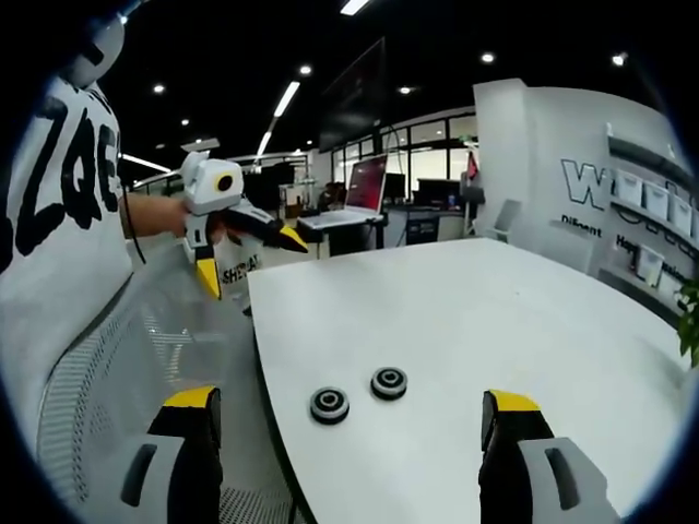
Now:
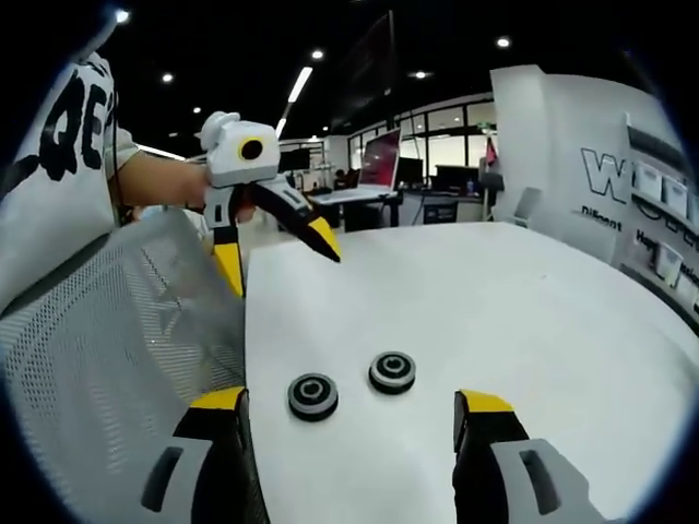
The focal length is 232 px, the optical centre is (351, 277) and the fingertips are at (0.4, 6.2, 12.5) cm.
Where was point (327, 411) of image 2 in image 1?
[341, 416]
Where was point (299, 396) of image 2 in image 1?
[320, 405]
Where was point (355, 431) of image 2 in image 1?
[364, 432]
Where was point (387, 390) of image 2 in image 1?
[385, 397]
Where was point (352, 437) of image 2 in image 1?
[362, 437]
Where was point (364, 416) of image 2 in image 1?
[369, 419]
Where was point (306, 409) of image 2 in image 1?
[325, 415]
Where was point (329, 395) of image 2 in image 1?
[343, 404]
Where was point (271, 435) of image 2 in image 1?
[298, 435]
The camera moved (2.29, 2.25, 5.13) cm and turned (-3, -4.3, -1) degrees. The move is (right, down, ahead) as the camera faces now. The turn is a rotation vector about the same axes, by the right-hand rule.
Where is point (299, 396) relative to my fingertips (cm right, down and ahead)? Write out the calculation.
Match in image 1: (320, 405)
Lens distortion: significant, but it mostly cancels in the depth
Corrected for the turn = (320, 405) rotated by (3, 4.3, 1) degrees = (336, 388)
Shift in x = 336 - 299 = 37 px
Pixels from centre = 336 - 351 = -15 px
Depth = (focal length * move right - pixels from centre * move ahead) / shift = (232 * 2.29 - (-15) * 5.13) / 37 = (531.28 - (-76.95)) / 37 = 608.23 / 37 = 16.4 cm
Right of the camera: about -4.2 cm
Down from the camera: about 9.5 cm
From the fingertips = (right, down, depth) - fingertips = (-4.2, 9.5, 16.4) - (0.4, 6.2, 12.5) = (-4.6, 3.3, 3.9) cm
Between the fingers? no
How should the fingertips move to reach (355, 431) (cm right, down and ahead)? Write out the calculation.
Match in image 1: (364, 432)
Lens distortion: too large to triangulate
Estimated depth: about 15.5 cm
Right of the camera: about 0.3 cm
Down from the camera: about 12.3 cm
From the fingertips = (right, down, depth) - fingertips = (0.3, 12.3, 15.5) - (0.4, 6.2, 12.5) = (-0.1, 6.1, 3.0) cm
Between the fingers? no
